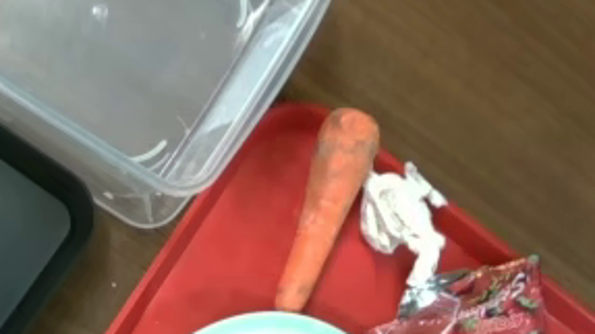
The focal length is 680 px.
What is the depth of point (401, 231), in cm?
40.0
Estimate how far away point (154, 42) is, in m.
0.412
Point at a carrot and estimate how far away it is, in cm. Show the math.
Location: (351, 135)
Edges: (292, 310), (358, 112)
Apparent size = √((358 - 292)² + (310 - 112)²) = 209 px
Real size ≈ 12.2 cm
Distance = focal length · real size / apparent size = 680 · 12.2 / 209 = 39.7 cm
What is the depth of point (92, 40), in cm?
40.0
